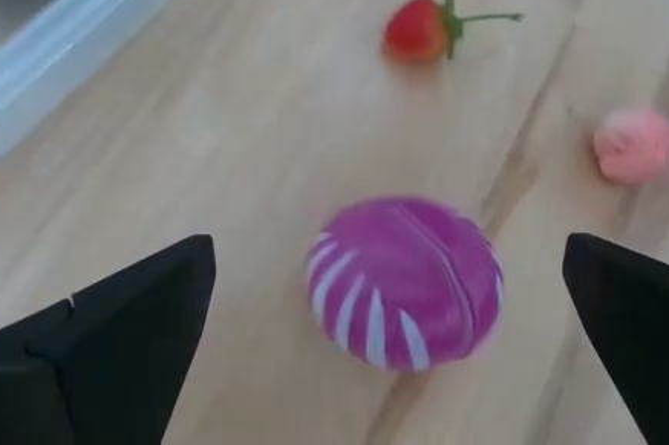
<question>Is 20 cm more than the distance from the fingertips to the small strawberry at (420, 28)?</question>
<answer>Yes</answer>
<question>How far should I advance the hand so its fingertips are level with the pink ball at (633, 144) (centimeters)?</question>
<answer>7.8 cm</answer>
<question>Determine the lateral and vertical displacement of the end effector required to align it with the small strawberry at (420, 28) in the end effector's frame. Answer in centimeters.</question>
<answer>Right 1.6 cm and up 4.3 cm</answer>
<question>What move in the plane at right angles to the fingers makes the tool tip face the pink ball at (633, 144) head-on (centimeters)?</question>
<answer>Right 9.4 cm and up 0.4 cm</answer>
